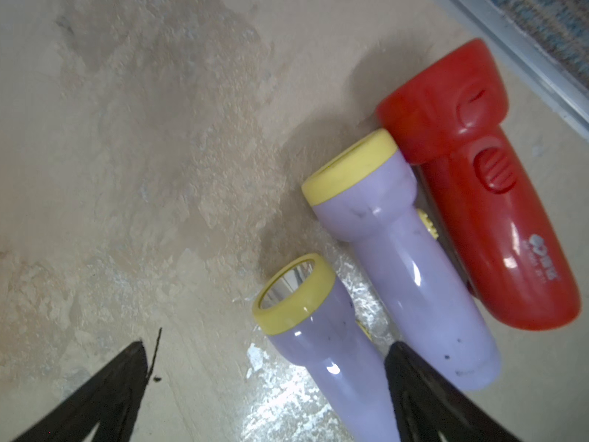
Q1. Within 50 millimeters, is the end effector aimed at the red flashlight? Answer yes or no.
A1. No

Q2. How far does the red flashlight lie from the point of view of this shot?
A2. Approximately 99 millimeters

